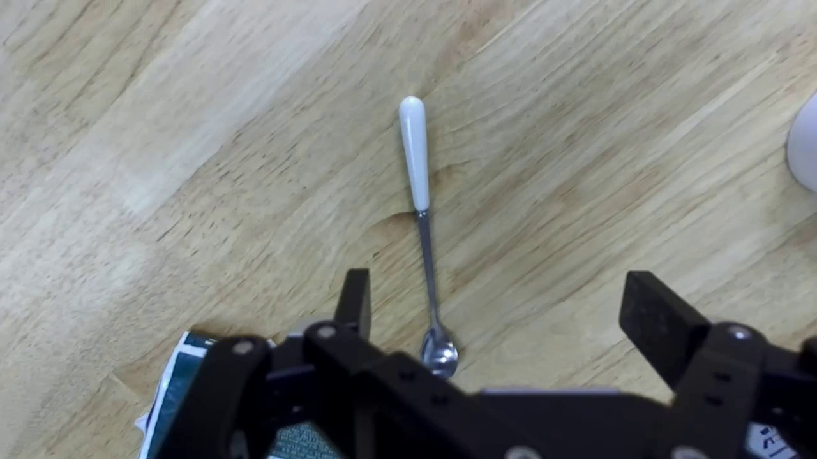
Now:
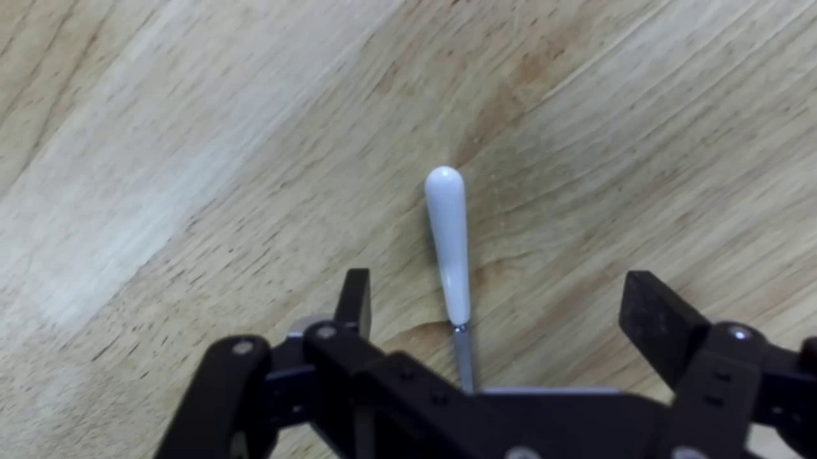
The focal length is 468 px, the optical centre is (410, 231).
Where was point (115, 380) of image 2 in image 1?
[172, 257]
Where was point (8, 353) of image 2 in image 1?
[94, 234]
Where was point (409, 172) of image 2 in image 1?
[389, 100]
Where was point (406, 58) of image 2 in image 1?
[388, 22]
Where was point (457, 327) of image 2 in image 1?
[420, 214]
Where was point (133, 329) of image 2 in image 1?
[189, 216]
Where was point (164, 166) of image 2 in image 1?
[221, 93]
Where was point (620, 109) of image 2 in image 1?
[526, 60]
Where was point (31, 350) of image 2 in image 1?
[112, 232]
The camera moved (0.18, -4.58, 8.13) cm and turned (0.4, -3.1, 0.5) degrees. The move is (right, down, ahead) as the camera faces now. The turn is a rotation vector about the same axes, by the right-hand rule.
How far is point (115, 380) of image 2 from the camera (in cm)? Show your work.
Match in image 1: (172, 257)
Lens distortion: small
Without the rotation = (172, 257) rotated by (-0.4, 3.1, -0.5) degrees = (203, 261)
Parallax in y = 261 - 380 = -119 px
Pixels from centre = 261 - 231 = 30 px
Depth = (focal length · move down - pixels from centre · move ahead) / parallax = (468 · (-4.58) - 30 · 8.13) / (-119) = (-2143.44 - 243.9) / (-119) = -2387.34 / (-119) = 20.1 cm
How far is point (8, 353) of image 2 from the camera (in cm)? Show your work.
Match in image 1: (94, 234)
Lens distortion: small
Without the rotation = (94, 234) rotated by (-0.4, 3.1, -0.5) degrees = (130, 240)
Parallax in x = 130 - 8 = 122 px
Pixels from centre = 130 - 410 = -280 px
Depth = (focal length · move right - pixels from centre · move ahead) / parallax = (468 · 0.18 - (-280) · 8.13) / 122 = (84.24 - (-2276.4)) / 122 = 2360.64 / 122 = 19.3 cm
